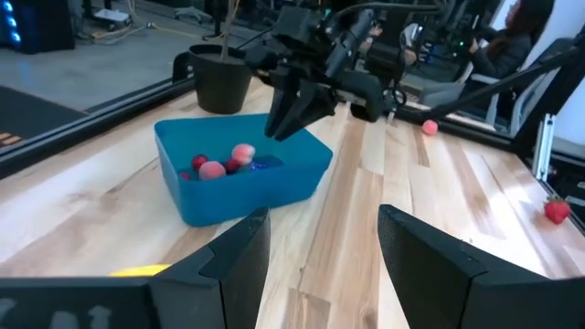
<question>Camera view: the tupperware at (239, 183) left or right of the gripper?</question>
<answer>Left.</answer>
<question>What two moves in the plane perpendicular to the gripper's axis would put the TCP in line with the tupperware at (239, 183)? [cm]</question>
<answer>6.7 centimeters left, then 6.0 centimeters down.</answer>
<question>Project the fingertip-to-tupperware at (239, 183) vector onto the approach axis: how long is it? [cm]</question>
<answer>Approximately 17.4 centimeters.</answer>
